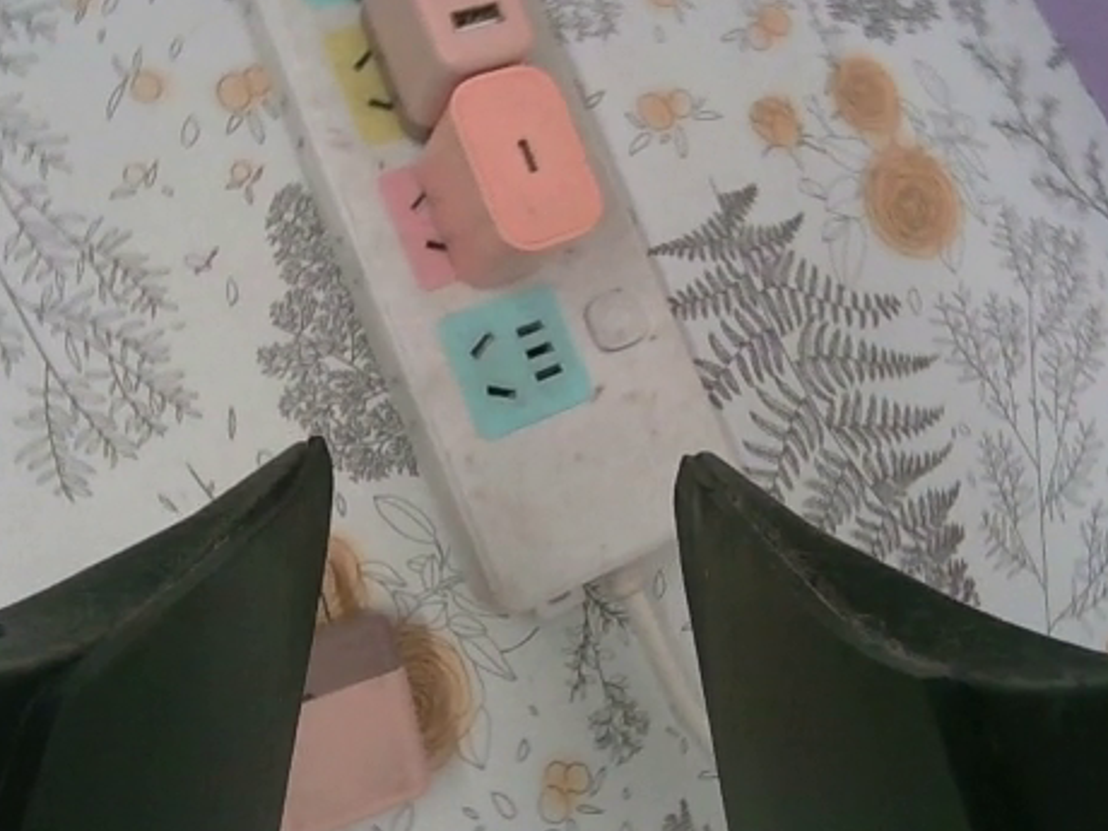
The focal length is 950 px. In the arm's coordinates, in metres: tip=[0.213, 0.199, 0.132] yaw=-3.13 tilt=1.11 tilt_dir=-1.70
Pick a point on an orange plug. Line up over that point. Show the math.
Orange plug: pixel (521, 160)
Going straight down, the gripper lands at: (387, 510)
Offset right in the image ≈ 0.017 m
Offset up in the image ≈ 0.075 m
Image right, in the arm's axes = (cos(yaw), sin(yaw)) = (cos(-3.13), sin(-3.13)) = (-1.000, -0.012)
Image up, in the arm's axes = (-sin(yaw), cos(yaw)) = (0.012, -1.000)
Move = offset right * image right + offset up * image up = 0.017 * (-1.000, -0.012) + 0.075 * (0.012, -1.000) = (-0.016, -0.075) m
Goal = tip + move = (0.213, 0.199) + (-0.016, -0.075) = (0.197, 0.124) m
Length of the move = sqrt((-0.016)^2 + (-0.075)^2) = 0.077 m
Lined up to begin with (within 0.02 m)? 0.077 >= 0.02, so no
